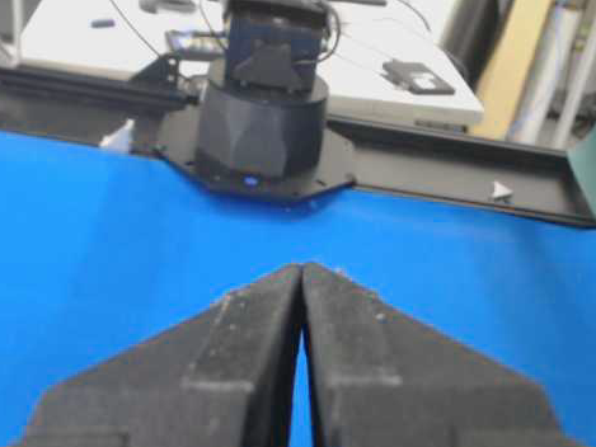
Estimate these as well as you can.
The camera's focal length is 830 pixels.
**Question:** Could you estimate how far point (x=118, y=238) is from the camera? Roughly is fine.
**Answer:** Roughly 686 mm.

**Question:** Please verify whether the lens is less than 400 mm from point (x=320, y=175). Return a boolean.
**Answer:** False

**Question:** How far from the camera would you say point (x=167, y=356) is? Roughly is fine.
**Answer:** Roughly 101 mm.

